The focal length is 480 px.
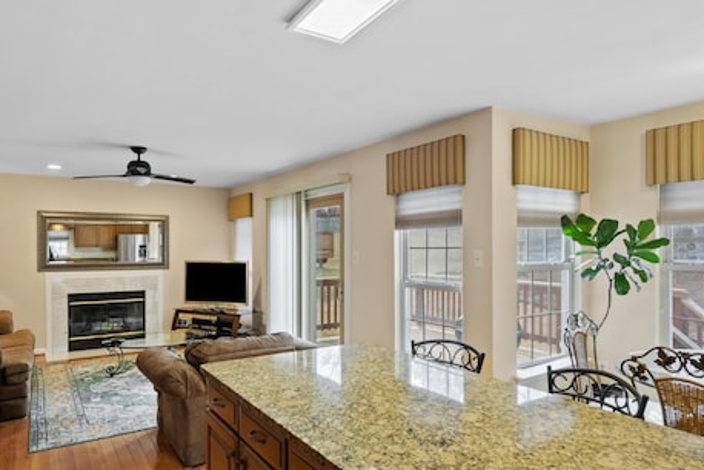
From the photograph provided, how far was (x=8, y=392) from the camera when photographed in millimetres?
3897

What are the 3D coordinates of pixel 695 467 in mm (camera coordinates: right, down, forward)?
(883, 599, 1175)

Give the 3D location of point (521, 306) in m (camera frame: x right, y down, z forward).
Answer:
(1.36, 0.58, 3.75)

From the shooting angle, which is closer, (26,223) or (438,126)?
(438,126)

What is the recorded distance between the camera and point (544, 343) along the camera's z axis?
391 centimetres

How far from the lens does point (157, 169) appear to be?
5.94m

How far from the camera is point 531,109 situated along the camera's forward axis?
137 inches

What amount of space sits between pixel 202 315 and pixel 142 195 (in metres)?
2.01

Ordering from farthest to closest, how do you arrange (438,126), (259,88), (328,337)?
1. (328,337)
2. (438,126)
3. (259,88)

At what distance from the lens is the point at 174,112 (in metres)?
3.58

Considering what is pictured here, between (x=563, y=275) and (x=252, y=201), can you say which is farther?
(x=252, y=201)

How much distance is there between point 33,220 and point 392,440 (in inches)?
260

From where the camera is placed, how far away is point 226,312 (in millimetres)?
6402

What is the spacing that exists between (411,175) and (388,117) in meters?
0.55

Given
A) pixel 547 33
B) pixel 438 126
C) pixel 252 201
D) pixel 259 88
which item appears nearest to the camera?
pixel 547 33

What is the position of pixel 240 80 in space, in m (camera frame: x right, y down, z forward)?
(-0.67, -0.92, 2.94)

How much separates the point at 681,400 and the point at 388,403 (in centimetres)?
148

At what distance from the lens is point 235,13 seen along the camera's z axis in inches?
83.3

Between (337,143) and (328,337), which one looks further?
(328,337)

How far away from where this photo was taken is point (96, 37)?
234 centimetres

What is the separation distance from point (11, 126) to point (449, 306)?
12.6 feet

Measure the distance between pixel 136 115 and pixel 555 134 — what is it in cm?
320

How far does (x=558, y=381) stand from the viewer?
356cm
